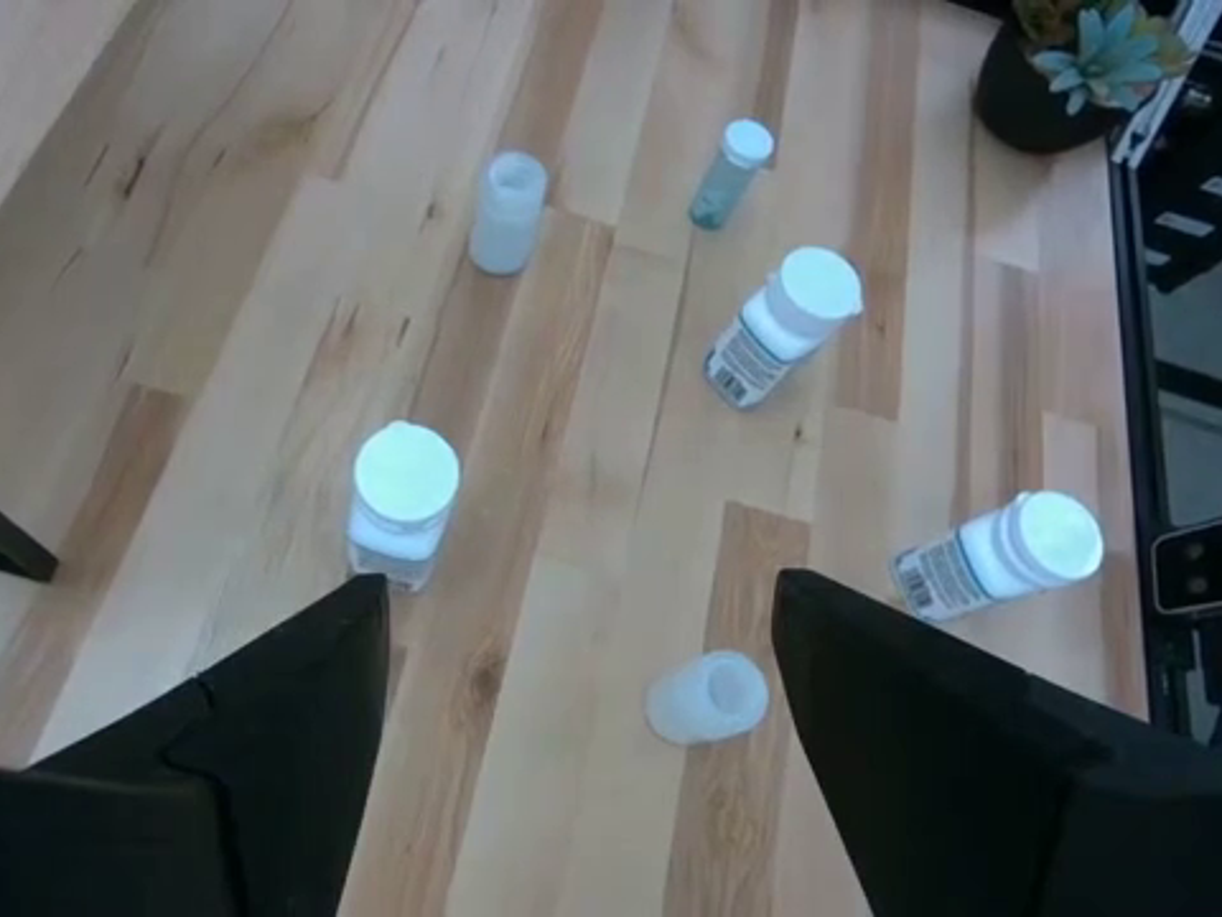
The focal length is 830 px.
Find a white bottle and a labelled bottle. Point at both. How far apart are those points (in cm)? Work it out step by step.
White bottle: pixel (1027, 548), depth ≈ 33.8 cm
Labelled bottle: pixel (790, 317), depth ≈ 37.3 cm
Offset across the image ≈ 13.4 cm
Depth offset = 37.3 − 33.8 = 3.5 cm
Straight-line distance = √(offset across the image² + depth offset²) = √(13.4² + 3.5²) = 13.8 cm
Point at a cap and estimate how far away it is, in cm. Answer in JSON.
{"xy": [744, 143], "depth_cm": 43.0}
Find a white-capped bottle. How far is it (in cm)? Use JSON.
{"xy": [512, 189], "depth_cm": 39.6}
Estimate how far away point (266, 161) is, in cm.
45.2
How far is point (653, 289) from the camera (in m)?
0.460
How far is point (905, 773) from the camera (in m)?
0.077
